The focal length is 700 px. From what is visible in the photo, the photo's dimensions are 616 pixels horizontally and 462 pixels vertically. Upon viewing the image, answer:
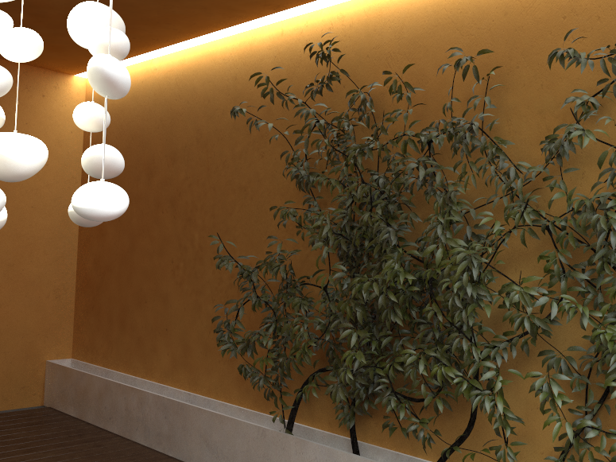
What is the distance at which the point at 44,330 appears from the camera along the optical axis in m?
6.20

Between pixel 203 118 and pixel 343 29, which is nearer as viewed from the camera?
pixel 343 29

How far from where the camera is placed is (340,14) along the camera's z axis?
4325 millimetres

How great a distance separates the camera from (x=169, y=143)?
550 centimetres

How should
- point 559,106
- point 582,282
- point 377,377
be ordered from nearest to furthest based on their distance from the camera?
1. point 582,282
2. point 559,106
3. point 377,377

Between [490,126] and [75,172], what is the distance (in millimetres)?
4338

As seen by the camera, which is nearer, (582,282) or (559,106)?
(582,282)

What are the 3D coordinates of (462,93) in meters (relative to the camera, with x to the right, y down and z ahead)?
(0.80, -0.72, 3.71)

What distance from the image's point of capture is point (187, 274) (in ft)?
17.2

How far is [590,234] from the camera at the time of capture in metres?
2.95

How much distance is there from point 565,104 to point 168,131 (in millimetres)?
3247

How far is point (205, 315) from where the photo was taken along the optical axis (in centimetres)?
508

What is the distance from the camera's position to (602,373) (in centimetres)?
309

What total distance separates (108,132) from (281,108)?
2.19m

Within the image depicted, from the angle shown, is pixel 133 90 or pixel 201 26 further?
pixel 133 90

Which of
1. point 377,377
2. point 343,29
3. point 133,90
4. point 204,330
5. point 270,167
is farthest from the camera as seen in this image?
point 133,90

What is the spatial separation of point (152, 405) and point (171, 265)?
3.46ft

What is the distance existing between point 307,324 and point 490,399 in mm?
1045

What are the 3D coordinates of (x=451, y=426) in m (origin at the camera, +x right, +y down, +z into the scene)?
(0.73, 1.00, 3.66)

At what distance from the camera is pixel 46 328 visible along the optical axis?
6.21 m

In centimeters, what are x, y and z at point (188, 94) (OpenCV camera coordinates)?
(-91, -105, 536)

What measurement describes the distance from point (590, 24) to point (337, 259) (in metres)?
1.85

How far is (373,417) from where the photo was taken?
13.1ft
